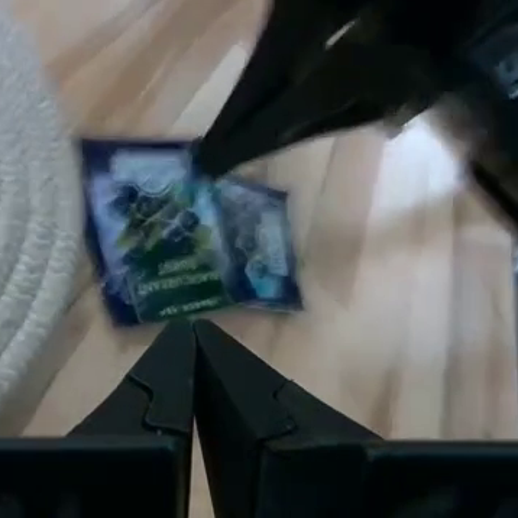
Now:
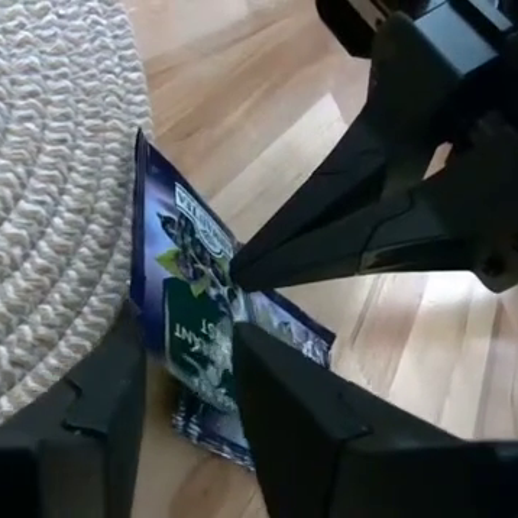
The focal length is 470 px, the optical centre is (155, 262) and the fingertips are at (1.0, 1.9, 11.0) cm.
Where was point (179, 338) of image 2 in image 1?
[143, 294]
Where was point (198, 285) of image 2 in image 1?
[152, 238]
